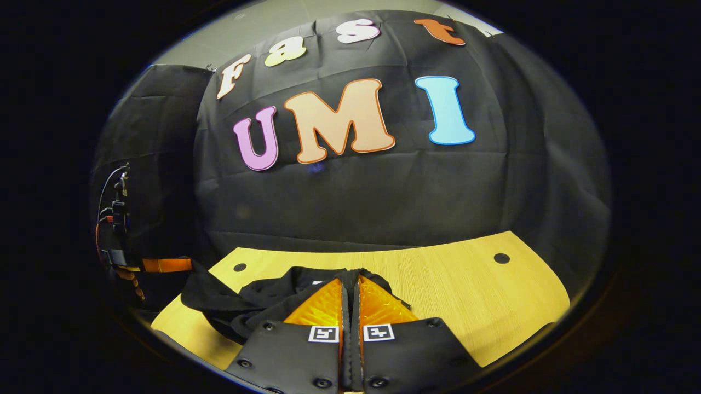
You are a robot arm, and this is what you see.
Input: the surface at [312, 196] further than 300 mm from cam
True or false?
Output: true
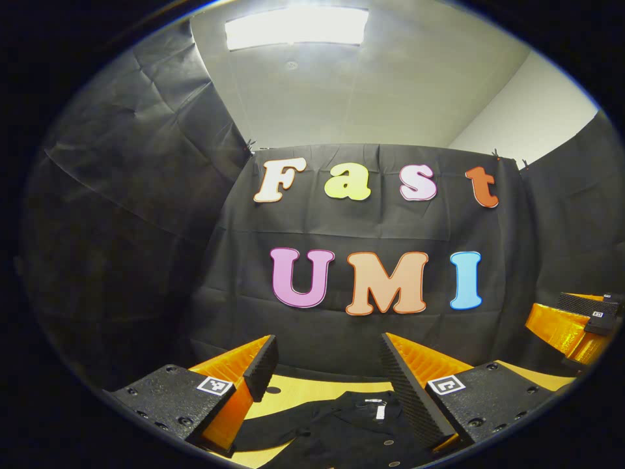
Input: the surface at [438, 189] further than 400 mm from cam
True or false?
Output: true
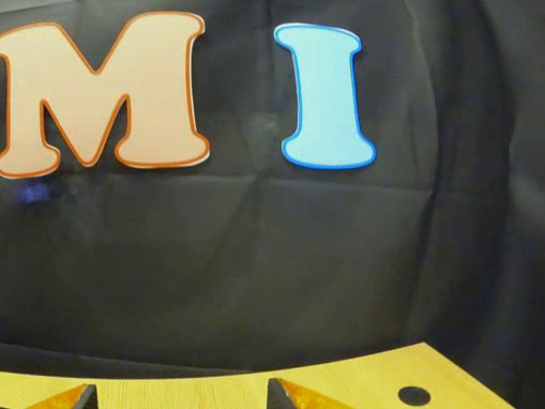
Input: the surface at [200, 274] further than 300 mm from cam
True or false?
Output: true
